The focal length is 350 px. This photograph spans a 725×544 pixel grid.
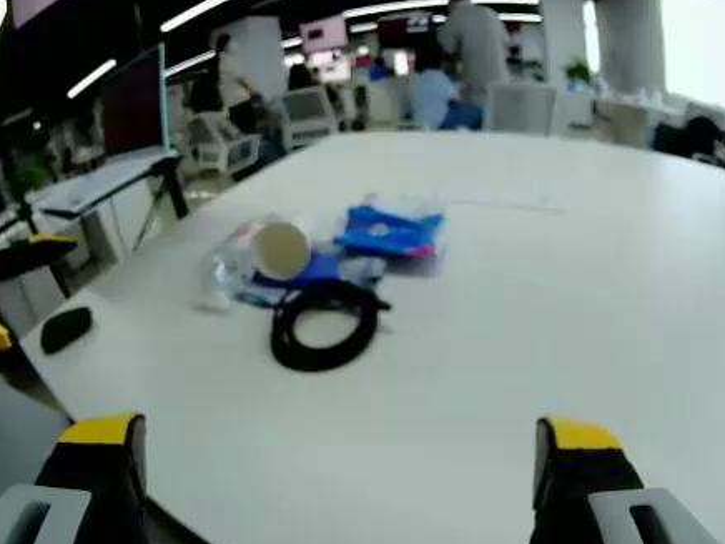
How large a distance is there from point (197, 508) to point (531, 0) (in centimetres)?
701.3

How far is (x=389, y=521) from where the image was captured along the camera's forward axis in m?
0.183

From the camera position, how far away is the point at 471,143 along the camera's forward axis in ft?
3.046

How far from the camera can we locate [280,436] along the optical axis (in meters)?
0.248

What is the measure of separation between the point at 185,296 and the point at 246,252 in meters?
0.111

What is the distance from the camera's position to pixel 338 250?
462 mm

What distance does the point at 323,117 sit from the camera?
274.3cm

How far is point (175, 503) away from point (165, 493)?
0.044 feet

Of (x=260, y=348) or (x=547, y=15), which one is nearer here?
(x=260, y=348)

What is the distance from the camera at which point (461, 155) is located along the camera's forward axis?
2.721ft

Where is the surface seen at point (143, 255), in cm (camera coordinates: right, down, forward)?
(-40.7, -3.0, 56.8)

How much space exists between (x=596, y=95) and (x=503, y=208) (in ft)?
10.329

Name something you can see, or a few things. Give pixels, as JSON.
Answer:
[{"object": "table", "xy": [651, 291]}]

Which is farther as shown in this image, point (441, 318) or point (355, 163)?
point (355, 163)

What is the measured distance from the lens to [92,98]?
391.5cm

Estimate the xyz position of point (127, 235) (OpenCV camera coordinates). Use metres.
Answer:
(-1.363, -0.210, 1.714)

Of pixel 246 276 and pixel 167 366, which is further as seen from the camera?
pixel 246 276

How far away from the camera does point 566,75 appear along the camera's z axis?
2.823 m
